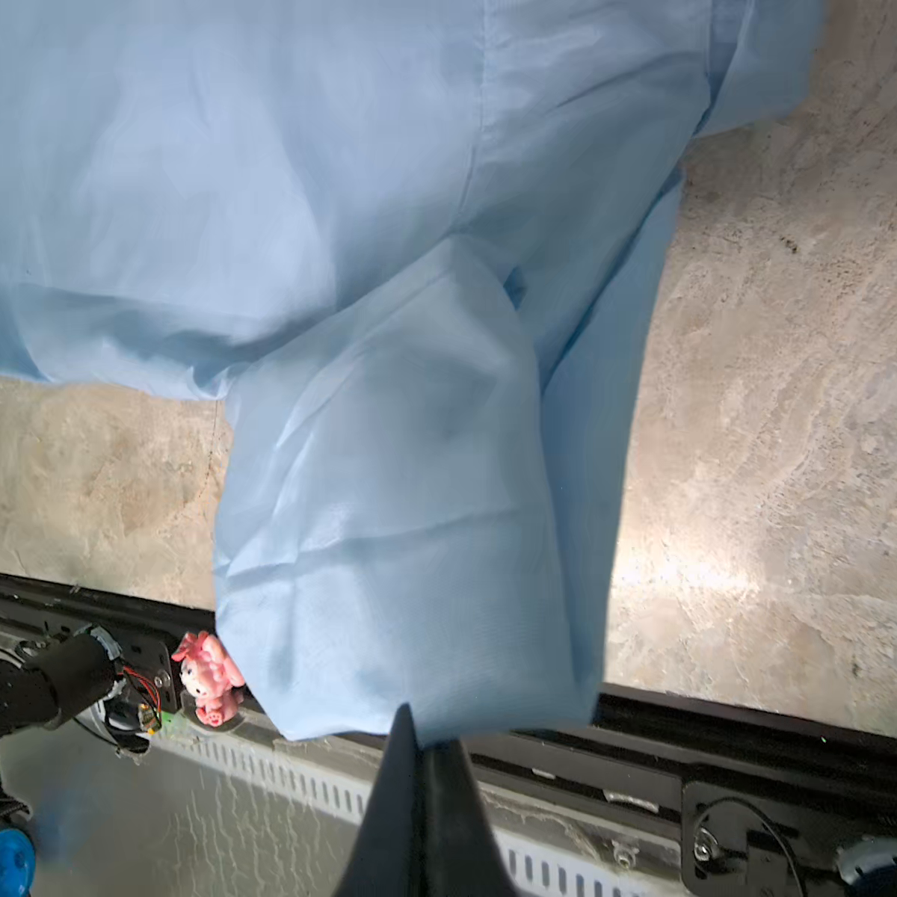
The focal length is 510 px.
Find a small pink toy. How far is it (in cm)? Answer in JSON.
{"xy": [209, 670], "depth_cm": 39.1}
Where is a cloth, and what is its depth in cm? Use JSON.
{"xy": [334, 213], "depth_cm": 29.6}
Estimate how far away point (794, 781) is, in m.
0.256
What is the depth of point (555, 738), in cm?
31.3
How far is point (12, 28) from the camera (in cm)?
39.0
